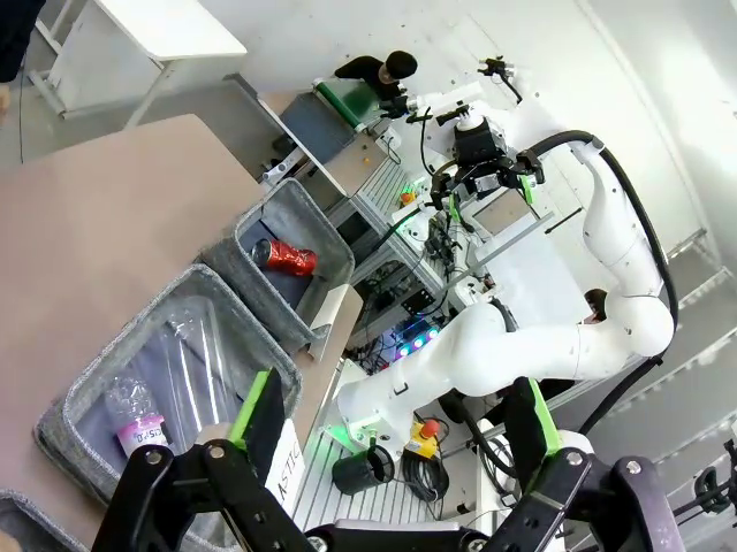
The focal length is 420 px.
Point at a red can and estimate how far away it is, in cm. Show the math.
Location: (282, 257)
Edge pixels: (281, 271), (287, 243)
Size in pixels = sqrt((287 - 281)^2 + (271 - 243)^2) = 29 px
True size ≈ 5.5 cm
Distance = focal length * true size / size in pixels = 420 * 5.5 / 29 = 79.7 cm
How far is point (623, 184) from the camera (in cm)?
52.7
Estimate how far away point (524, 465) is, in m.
0.114
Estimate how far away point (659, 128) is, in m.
2.380
